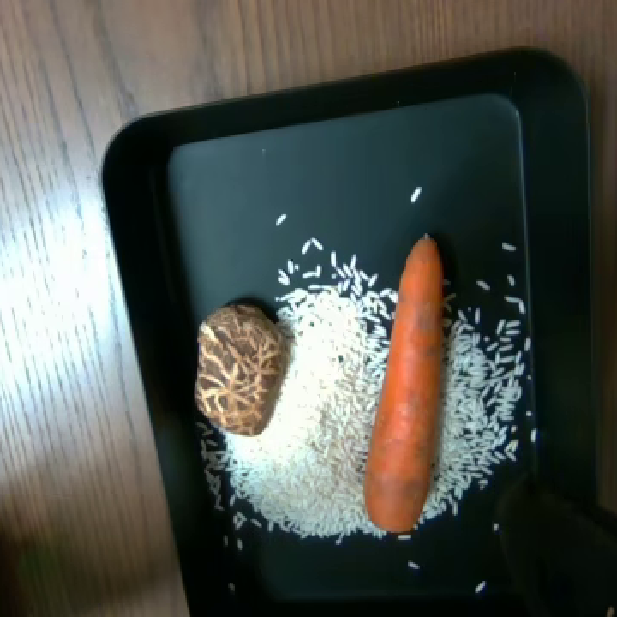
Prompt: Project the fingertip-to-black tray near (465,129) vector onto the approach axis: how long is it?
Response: 0.18 metres

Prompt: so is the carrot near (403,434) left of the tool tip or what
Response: No

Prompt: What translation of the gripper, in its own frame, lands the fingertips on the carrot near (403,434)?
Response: 0.07 metres to the right; 0.09 metres down; 0.13 metres forward

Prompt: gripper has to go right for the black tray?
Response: Yes

